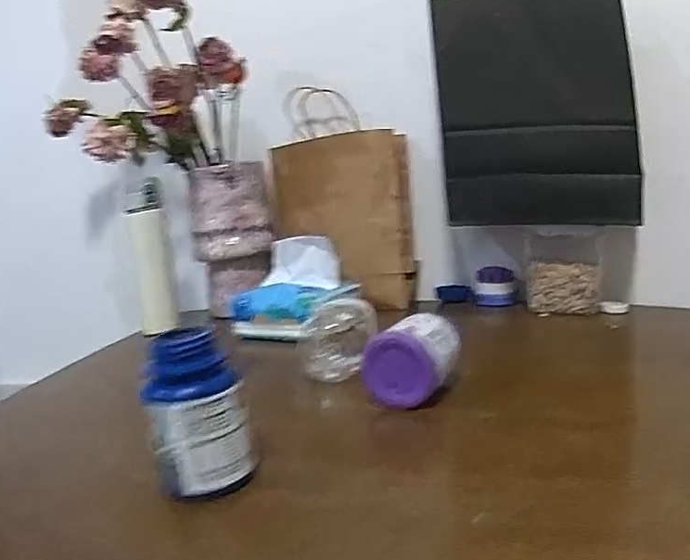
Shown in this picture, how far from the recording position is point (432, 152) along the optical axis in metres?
0.847

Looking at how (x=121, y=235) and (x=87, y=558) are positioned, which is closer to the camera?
(x=87, y=558)

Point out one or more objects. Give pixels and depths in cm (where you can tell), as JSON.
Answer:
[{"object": "purple-capped jar", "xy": [411, 362], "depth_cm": 43.3}, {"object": "brown tabletop", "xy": [482, 527], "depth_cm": 27.1}, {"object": "clear cup", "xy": [338, 338]}]

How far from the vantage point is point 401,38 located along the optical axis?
0.827m

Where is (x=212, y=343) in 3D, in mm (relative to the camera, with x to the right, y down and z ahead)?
(-80, 36, 340)

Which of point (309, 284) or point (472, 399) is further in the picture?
point (309, 284)

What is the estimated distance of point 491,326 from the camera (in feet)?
2.242

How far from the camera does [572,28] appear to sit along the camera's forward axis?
2.061 feet

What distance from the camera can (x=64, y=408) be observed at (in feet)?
1.765

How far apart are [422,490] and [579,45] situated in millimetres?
579

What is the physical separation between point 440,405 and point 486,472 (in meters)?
0.116

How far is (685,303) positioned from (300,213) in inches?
23.49

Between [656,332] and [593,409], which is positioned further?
[656,332]

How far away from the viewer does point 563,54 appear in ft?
2.097

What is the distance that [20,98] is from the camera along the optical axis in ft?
3.596

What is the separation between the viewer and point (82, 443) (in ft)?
1.445

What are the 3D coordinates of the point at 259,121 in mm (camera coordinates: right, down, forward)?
(-142, -270, 929)

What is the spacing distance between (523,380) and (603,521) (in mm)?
228
